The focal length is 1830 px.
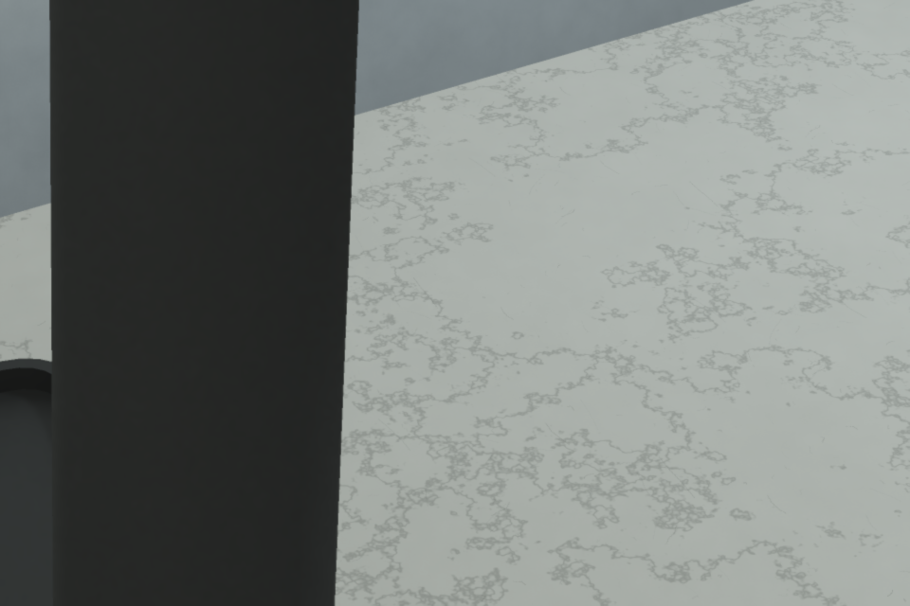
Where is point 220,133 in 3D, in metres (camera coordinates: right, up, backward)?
(-0.041, 0.030, -0.323)

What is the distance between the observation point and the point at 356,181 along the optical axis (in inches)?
40.28

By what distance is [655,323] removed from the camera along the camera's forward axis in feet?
2.95

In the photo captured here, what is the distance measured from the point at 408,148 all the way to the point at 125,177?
73.7cm

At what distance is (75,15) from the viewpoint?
325 millimetres

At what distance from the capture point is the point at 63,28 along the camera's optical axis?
0.33m

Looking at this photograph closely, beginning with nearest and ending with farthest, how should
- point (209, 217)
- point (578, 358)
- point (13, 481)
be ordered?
point (209, 217)
point (13, 481)
point (578, 358)

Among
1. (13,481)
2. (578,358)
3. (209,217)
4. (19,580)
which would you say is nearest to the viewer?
(209,217)

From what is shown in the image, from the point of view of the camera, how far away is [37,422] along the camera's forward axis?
811 millimetres

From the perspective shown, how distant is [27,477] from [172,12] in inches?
19.48

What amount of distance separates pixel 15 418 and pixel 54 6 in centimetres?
50.6

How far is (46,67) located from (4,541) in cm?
48.8

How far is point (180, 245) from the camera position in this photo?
32.7cm

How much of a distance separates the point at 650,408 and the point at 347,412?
5.43 inches

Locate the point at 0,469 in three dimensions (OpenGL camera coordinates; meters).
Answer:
(-0.194, -0.071, -0.782)

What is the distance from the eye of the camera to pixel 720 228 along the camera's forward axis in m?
0.98

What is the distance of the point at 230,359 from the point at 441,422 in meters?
0.49

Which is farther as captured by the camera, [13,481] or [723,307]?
[723,307]

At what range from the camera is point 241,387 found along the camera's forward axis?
1.106 ft

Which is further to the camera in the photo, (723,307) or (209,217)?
(723,307)

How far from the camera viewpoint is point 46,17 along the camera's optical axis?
1.14 m

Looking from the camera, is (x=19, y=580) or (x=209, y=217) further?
(x=19, y=580)

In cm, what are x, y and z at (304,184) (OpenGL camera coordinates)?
(-2.7, 2.2, -33.4)
